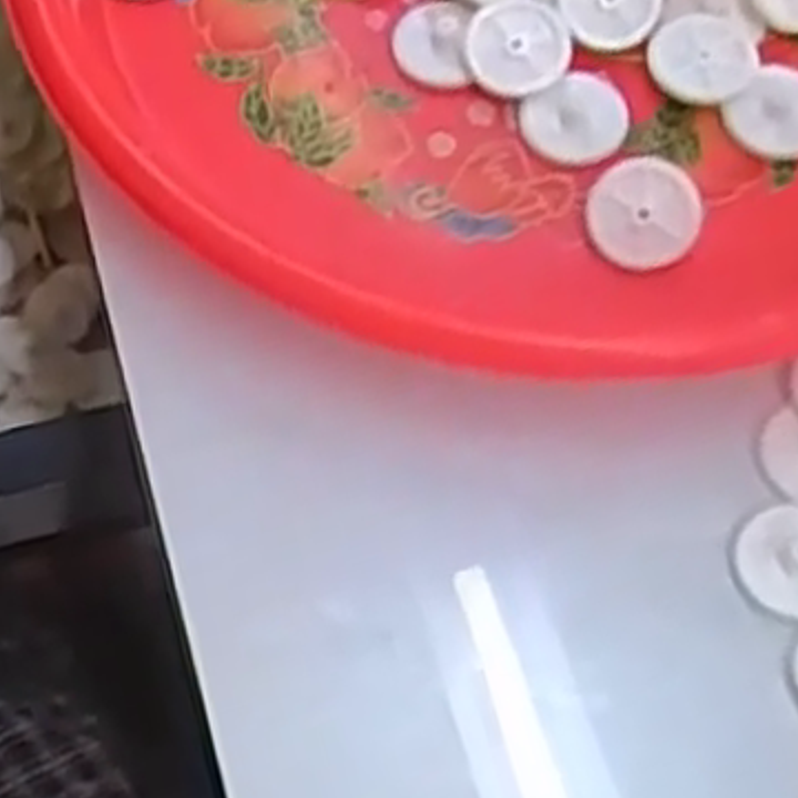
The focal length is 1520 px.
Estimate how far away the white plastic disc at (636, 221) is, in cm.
30.0
